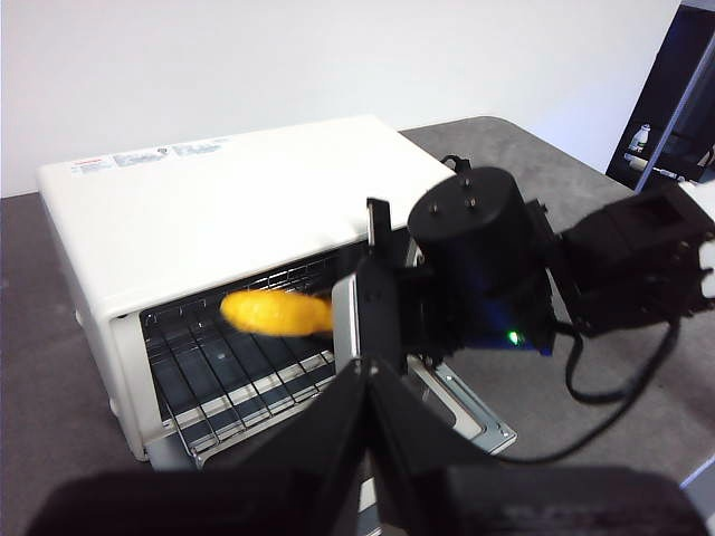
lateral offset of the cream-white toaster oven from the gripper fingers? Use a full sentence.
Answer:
Measured sideways from the fingers, the position of the cream-white toaster oven is 15.3 cm left.
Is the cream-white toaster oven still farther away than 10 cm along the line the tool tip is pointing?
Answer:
Yes.
